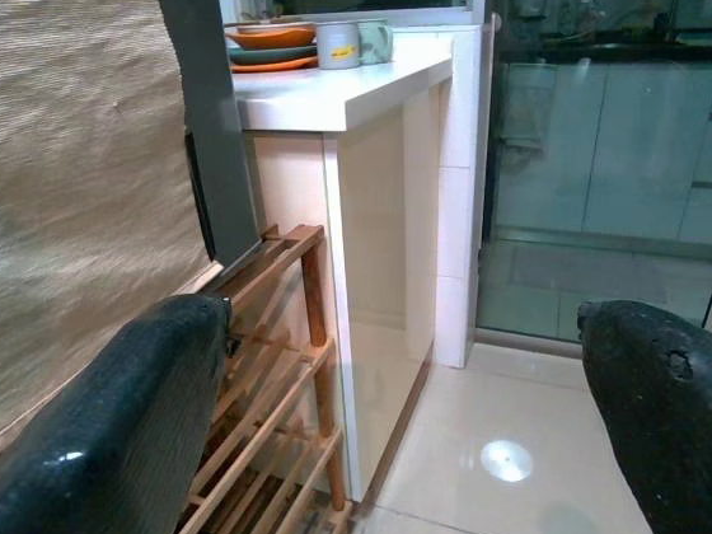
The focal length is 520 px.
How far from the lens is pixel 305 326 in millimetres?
744

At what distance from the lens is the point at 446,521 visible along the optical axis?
967 millimetres

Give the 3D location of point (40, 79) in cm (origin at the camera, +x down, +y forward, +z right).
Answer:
(-11.5, 31.7, -19.4)

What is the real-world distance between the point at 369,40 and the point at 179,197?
64.6 cm

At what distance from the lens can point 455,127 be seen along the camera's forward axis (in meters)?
1.058

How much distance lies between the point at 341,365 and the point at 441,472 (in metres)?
0.447

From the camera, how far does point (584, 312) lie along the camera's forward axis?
0.321 feet

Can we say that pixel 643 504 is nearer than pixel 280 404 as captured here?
Yes

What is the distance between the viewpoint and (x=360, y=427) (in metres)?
0.841

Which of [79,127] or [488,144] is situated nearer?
[79,127]

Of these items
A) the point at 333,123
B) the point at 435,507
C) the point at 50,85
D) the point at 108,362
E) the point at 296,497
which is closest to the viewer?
the point at 108,362

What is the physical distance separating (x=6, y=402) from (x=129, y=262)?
0.124 meters

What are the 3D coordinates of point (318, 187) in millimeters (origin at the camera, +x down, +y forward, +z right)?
(-102, 661, -48)

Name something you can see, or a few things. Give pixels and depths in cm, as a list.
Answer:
- orange plate [272,37]: 92.1 cm

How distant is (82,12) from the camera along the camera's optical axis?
338 mm

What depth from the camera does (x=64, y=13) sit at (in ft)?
1.074

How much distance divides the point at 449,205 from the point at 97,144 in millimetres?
864

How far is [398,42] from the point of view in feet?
3.360
